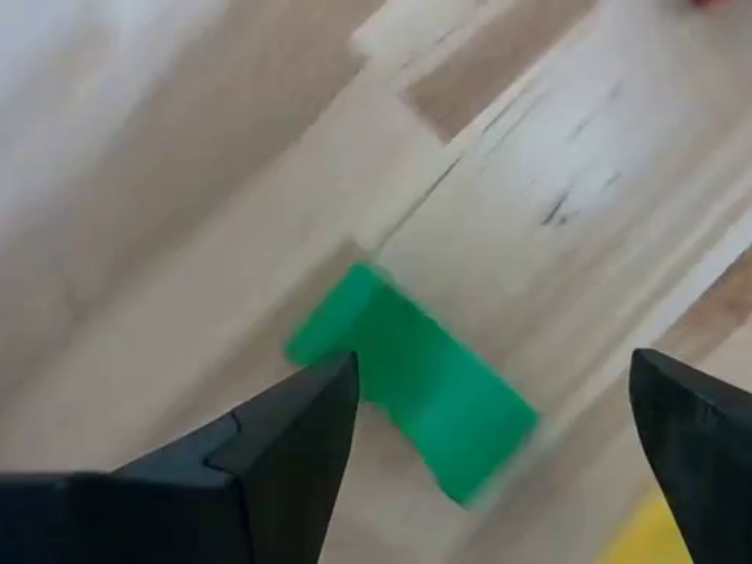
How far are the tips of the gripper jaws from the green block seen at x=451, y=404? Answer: about 0.036 meters
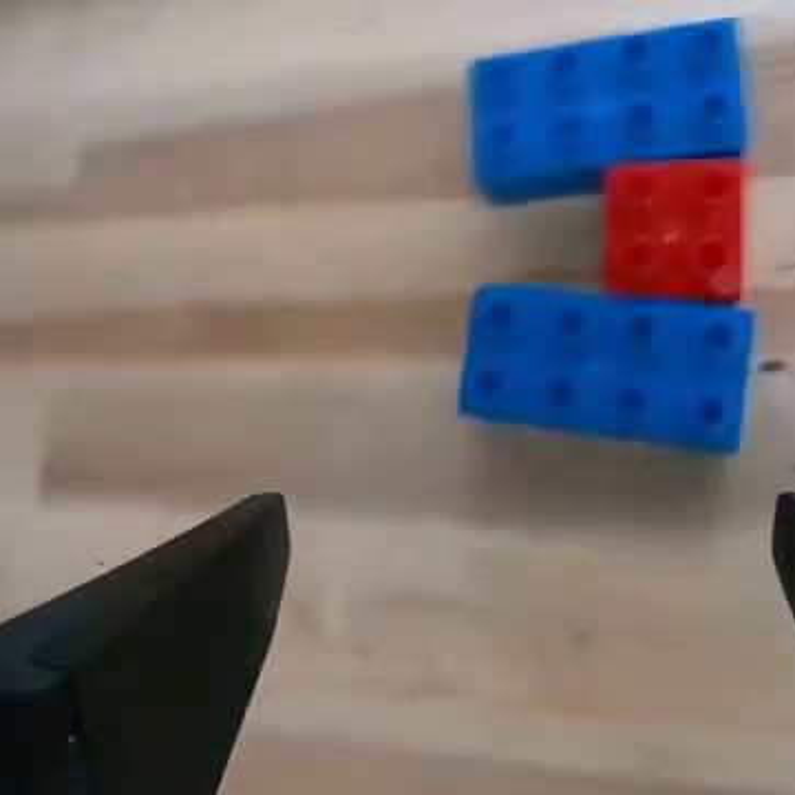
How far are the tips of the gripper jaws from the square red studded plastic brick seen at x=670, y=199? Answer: about 0.095 meters
